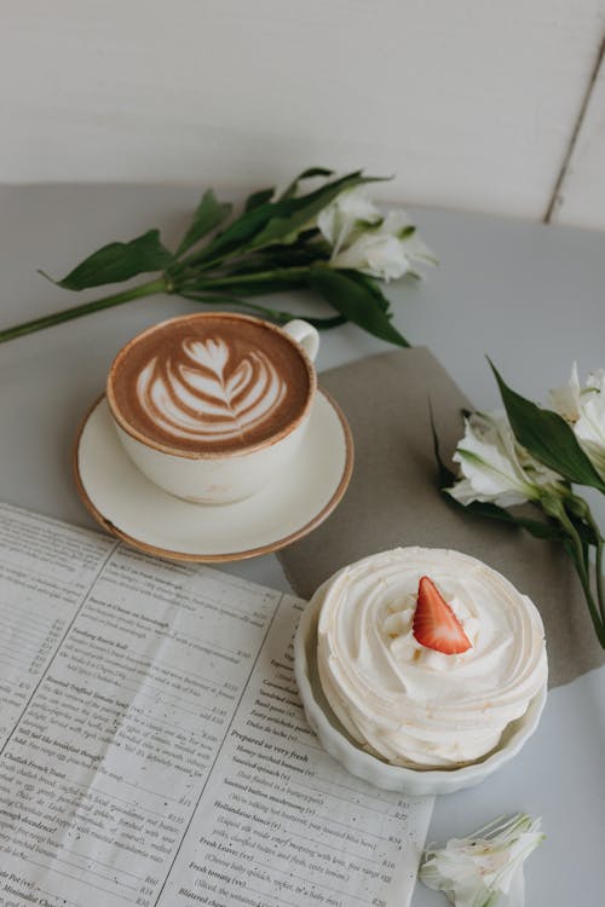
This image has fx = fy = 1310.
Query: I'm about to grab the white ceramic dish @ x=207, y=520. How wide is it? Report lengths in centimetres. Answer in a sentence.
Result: For the white ceramic dish @ x=207, y=520, the width is 13.7 centimetres.
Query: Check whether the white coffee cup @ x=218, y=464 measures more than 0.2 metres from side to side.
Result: No.
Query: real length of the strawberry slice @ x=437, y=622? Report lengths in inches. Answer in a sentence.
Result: The estimated length of the strawberry slice @ x=437, y=622 is 1.4 inches.
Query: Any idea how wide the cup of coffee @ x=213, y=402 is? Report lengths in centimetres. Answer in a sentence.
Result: From the image, the width of the cup of coffee @ x=213, y=402 is estimated at 10.7 centimetres.
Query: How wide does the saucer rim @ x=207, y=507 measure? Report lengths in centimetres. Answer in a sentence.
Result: For the saucer rim @ x=207, y=507, the width is 13.3 centimetres.
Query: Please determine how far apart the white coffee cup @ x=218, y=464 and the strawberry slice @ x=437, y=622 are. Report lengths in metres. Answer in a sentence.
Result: The white coffee cup @ x=218, y=464 and the strawberry slice @ x=437, y=622 are 0.142 metres apart.
